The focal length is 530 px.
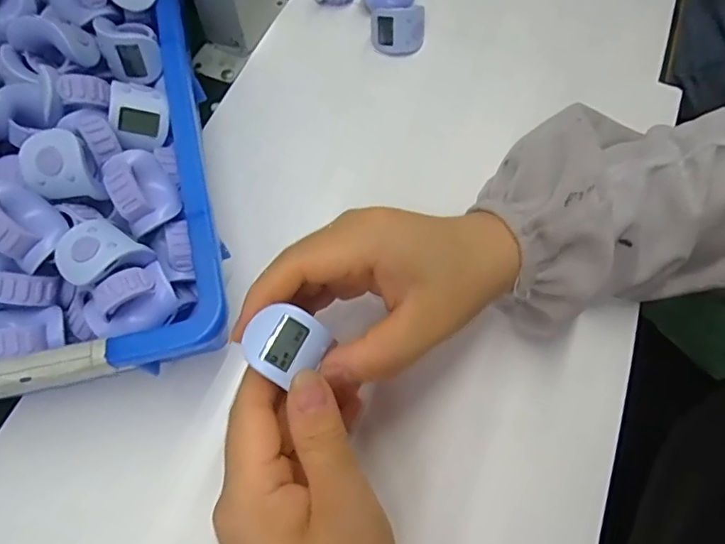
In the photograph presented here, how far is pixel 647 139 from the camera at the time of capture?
298 mm

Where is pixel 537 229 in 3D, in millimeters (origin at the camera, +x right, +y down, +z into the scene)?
(82, -20, 250)

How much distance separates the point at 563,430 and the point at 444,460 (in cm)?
6.5

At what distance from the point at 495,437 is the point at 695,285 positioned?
144 millimetres

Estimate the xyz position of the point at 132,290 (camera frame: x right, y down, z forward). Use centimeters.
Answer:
(-10.7, 0.9, 24.5)

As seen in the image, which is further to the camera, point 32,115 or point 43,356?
point 32,115

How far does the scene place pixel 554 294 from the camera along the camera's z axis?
0.264 metres

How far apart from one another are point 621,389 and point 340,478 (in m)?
0.176

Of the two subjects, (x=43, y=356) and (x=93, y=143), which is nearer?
(x=43, y=356)

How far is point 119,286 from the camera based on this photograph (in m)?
0.245

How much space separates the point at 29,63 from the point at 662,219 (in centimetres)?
35.5

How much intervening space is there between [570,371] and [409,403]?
91 millimetres

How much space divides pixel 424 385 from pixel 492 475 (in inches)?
2.26

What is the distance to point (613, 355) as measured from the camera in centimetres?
29.7

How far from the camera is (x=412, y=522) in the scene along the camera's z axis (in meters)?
0.269

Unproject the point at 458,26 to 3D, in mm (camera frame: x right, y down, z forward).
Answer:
(89, -229, 494)

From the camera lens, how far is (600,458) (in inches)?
10.77

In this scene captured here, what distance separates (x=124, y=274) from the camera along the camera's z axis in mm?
249

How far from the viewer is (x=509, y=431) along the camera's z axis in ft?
0.934

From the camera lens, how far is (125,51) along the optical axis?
0.309m

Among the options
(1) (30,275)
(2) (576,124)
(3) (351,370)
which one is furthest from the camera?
(2) (576,124)

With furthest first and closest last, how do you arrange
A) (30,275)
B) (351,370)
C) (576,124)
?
(576,124) > (30,275) > (351,370)

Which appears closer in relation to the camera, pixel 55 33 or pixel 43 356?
pixel 43 356
